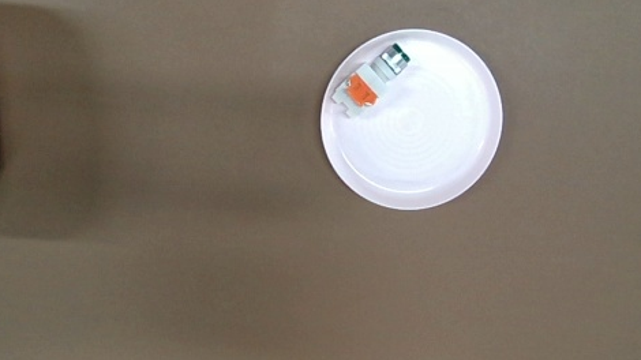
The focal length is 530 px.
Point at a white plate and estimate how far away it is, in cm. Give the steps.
Location: (424, 143)
Edge pixels: (371, 199), (451, 38)
Size in the image = √((451 − 371)² + (199 − 38)²) = 180 px
Actual size ≈ 18.4 cm
Distance from the camera = focal length × actual size / size in the image = 530 × 18.4 / 180 = 54.2 cm
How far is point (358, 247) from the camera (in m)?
0.595
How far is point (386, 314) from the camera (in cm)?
61.4
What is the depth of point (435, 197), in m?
0.565
